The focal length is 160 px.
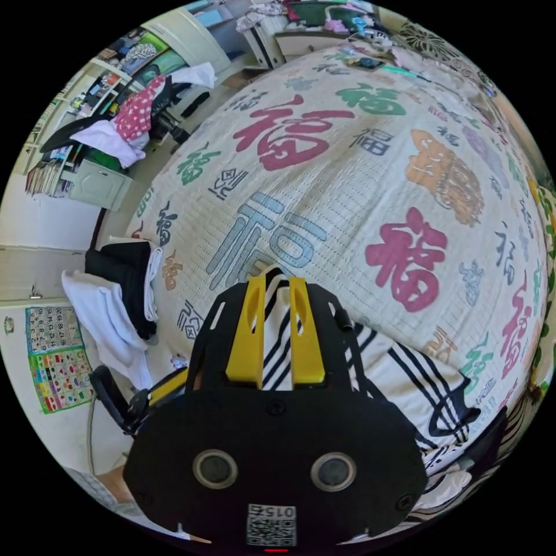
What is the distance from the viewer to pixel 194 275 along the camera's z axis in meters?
0.210

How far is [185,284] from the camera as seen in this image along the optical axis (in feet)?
0.703

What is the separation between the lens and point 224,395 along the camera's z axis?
4.7 centimetres
